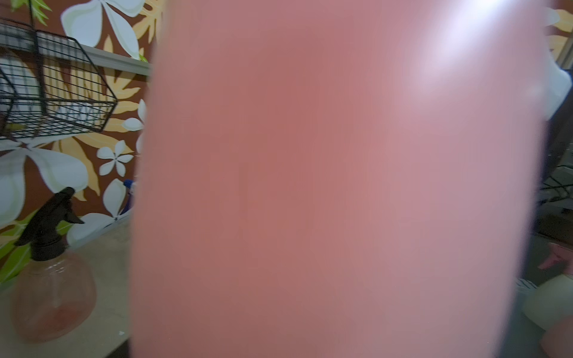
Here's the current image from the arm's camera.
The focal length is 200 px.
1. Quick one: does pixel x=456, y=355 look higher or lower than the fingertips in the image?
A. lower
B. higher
A. lower
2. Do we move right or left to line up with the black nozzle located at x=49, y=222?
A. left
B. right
A. left
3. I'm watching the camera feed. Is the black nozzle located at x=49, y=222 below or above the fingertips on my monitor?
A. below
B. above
B. above
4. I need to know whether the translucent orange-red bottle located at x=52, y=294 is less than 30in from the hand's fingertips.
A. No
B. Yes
B. Yes
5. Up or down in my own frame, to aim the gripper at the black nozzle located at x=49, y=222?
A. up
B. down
B. down
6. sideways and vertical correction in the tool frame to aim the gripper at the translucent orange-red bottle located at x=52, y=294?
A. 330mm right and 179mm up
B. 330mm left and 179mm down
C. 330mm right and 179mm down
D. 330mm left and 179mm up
B. 330mm left and 179mm down
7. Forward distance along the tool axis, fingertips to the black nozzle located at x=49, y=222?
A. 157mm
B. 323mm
A. 157mm
